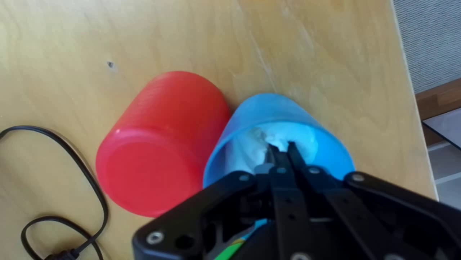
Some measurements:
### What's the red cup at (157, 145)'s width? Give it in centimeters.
5.4 cm

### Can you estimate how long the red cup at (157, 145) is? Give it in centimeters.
9.9 cm

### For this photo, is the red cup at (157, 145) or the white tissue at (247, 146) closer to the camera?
the red cup

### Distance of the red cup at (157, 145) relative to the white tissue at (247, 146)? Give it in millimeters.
64 mm

